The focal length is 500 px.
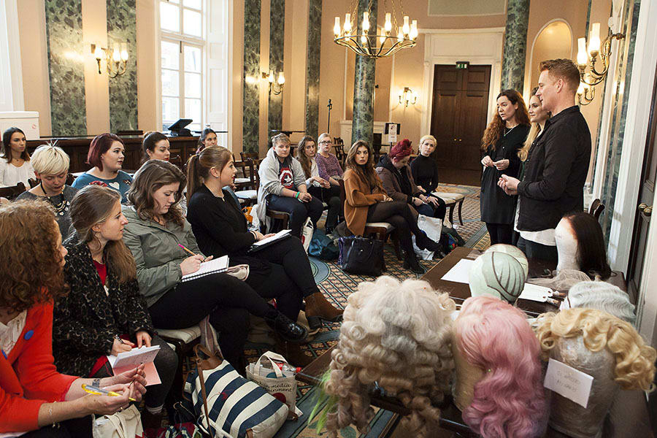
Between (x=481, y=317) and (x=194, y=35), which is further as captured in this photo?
(x=194, y=35)

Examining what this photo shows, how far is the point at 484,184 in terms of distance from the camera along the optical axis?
4031 mm

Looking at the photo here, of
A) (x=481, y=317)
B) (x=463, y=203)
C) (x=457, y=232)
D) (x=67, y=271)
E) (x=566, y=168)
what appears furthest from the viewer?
(x=463, y=203)

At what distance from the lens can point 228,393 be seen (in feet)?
7.69

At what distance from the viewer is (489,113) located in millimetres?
14203

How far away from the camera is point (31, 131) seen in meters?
6.77

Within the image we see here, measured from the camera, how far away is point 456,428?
4.79ft

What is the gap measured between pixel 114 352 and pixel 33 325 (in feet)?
1.54

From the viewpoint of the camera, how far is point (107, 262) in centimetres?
238

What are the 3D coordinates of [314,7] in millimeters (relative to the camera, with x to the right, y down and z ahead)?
(-359, -5610, 13336)

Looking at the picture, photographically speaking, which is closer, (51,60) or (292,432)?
(292,432)

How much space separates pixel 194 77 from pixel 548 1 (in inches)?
367

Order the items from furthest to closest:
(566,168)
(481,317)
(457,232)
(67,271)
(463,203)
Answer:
(463,203) > (457,232) > (566,168) > (67,271) > (481,317)

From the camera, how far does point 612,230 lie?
12.9 ft

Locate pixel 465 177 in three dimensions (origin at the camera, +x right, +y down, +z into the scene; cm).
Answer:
(383, -118, 1406)

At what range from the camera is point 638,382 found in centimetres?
126

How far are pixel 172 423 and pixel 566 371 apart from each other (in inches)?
73.0

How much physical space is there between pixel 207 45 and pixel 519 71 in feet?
21.3

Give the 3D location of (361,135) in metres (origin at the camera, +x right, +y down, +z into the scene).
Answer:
(0.73, -1.84, 11.05)

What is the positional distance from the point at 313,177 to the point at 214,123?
562cm

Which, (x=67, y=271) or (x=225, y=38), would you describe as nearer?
(x=67, y=271)

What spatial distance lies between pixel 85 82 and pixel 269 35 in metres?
5.23

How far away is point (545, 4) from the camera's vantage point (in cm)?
1321
